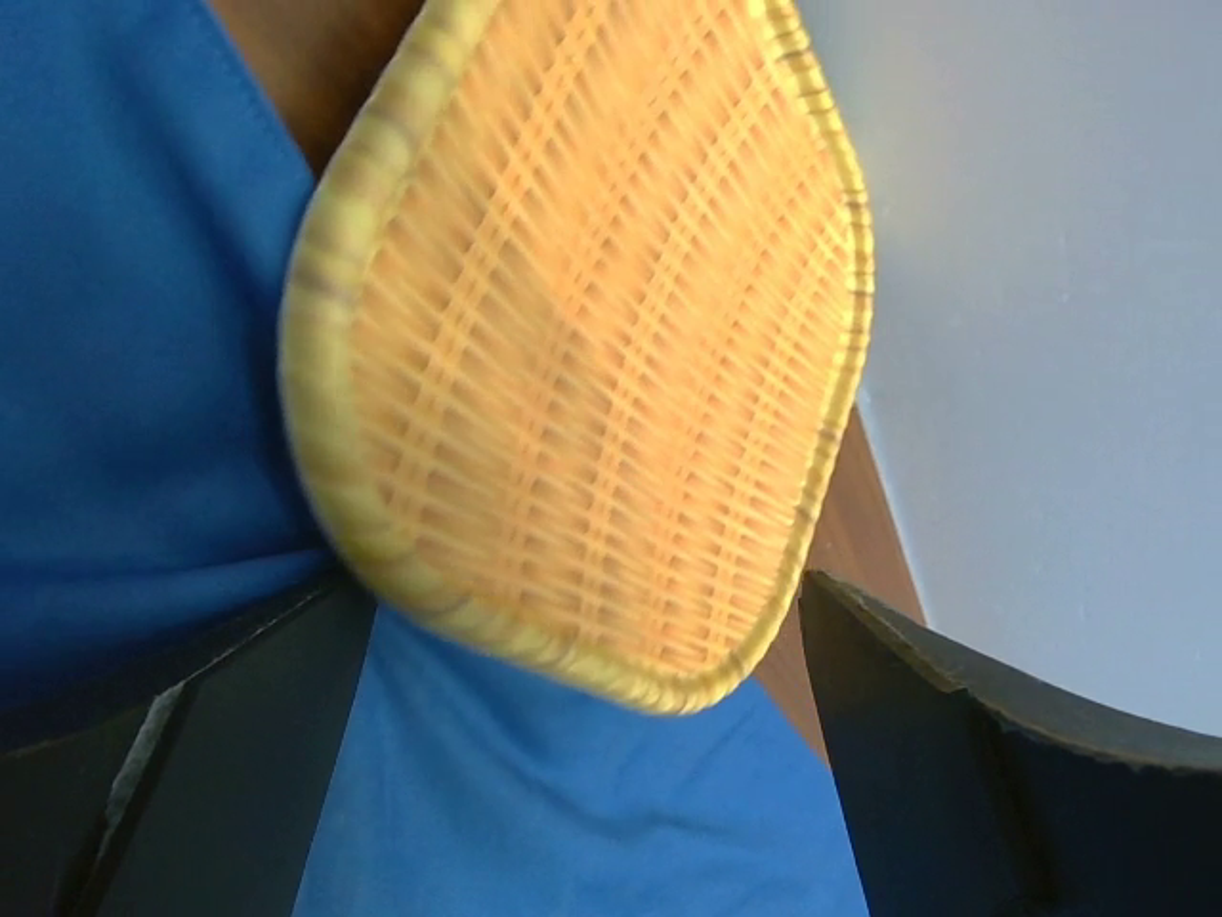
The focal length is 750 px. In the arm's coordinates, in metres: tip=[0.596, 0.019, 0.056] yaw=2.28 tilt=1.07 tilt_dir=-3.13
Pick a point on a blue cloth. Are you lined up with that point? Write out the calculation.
Blue cloth: pixel (493, 791)
Spot straight below the gripper: (496, 567)
Error right in the image ≈ 0.006 m
Error up in the image ≈ -0.059 m
Image right, in the arm's axes = (cos(yaw), sin(yaw)) = (cos(2.28), sin(2.28)) = (-0.651, 0.759)
Image up, in the arm's axes = (-sin(yaw), cos(yaw)) = (-0.759, -0.651)
Move = error right × image right + error up × image up = 0.006 × (-0.651, 0.759) + (-0.059) × (-0.759, -0.651) = (0.041, 0.043) m
Goal = tip + move = (0.596, 0.019) + (0.041, 0.043) = (0.637, 0.062) m
Distance to move = √(0.041² + 0.043²) = 0.059 m
Lined up (within 0.02 m)? 0.059 ≥ 0.02, so no
